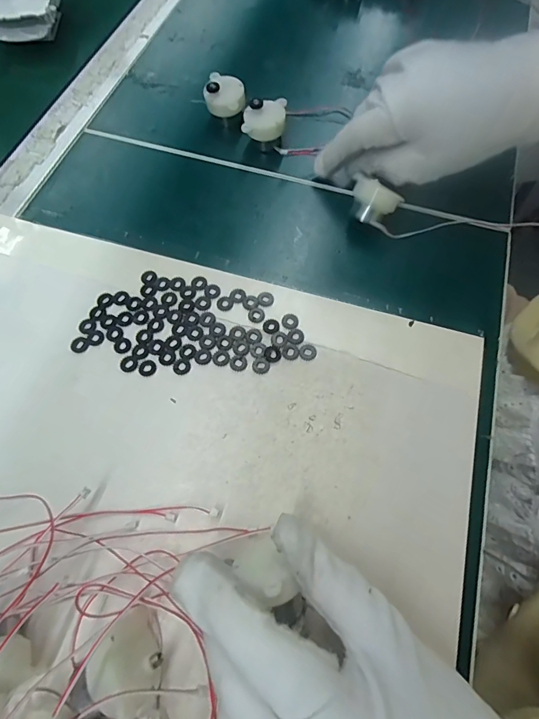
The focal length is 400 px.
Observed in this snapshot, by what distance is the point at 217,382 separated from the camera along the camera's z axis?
246mm

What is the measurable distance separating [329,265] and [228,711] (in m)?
0.23

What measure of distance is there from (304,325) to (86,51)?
1154 mm

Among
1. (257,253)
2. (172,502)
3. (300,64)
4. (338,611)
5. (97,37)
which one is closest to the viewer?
(338,611)

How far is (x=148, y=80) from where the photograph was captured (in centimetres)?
34.4

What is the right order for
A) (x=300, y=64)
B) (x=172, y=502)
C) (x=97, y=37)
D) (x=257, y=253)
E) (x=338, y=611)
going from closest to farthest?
(x=338, y=611) → (x=172, y=502) → (x=257, y=253) → (x=300, y=64) → (x=97, y=37)

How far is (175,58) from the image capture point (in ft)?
1.17

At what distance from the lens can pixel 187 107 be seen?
330 mm

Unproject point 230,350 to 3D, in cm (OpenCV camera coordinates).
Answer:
(-2.4, -0.6, 25.3)

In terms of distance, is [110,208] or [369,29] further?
[369,29]

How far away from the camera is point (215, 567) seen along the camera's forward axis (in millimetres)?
173

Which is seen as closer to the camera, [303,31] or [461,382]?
[461,382]

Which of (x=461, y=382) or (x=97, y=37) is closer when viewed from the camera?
(x=461, y=382)

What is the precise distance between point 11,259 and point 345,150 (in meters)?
0.24

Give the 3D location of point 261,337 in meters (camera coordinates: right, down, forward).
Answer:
(-0.005, -0.015, 0.255)

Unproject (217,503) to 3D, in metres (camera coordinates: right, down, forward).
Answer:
(-0.027, 0.076, 0.220)

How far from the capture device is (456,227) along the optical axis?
0.942 feet

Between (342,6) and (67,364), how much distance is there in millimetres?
444

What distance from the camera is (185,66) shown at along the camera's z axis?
35.3cm

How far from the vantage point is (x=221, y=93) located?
303 mm

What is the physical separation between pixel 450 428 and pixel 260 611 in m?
0.14

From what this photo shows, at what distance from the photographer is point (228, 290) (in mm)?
268

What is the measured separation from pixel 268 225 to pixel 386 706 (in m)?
0.26
